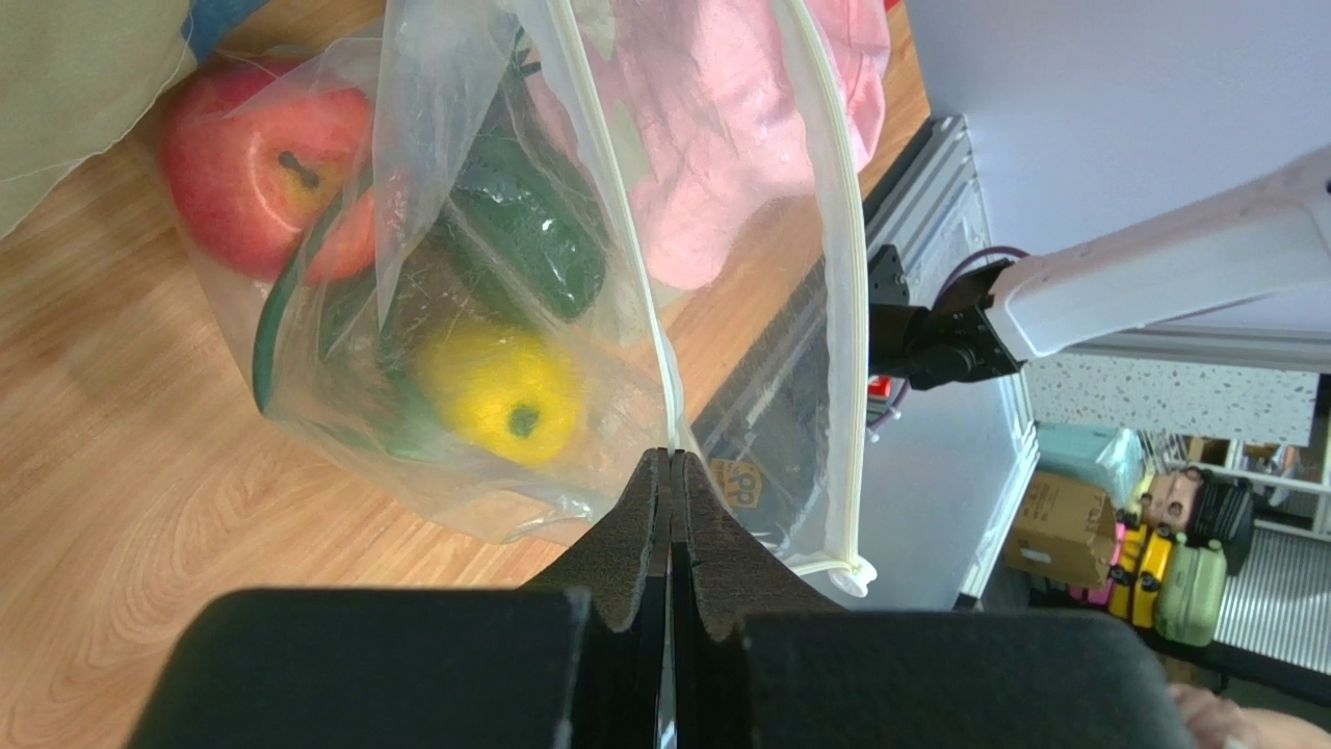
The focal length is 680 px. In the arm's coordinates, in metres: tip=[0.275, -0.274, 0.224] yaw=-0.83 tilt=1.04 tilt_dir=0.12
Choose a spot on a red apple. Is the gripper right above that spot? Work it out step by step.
Red apple: pixel (257, 156)
Where the gripper would land: (338, 385)
Offset right in the picture ≈ -0.044 m
Offset up in the picture ≈ 0.082 m
Picture right, in the arm's axes = (cos(yaw), sin(yaw)) = (cos(-0.83), sin(-0.83)) = (0.675, -0.738)
Picture up, in the arm's axes = (-sin(yaw), cos(yaw)) = (0.738, 0.675)
Move = offset right × picture right + offset up × picture up = -0.044 × (0.675, -0.738) + 0.082 × (0.738, 0.675) = (0.031, 0.088) m
Target = tip + move = (0.275, -0.274) + (0.031, 0.088) = (0.306, -0.186) m
Distance to move = √(0.031² + 0.088²) = 0.093 m
Lined up (within 0.02 m)? 0.093 ≥ 0.02, so no
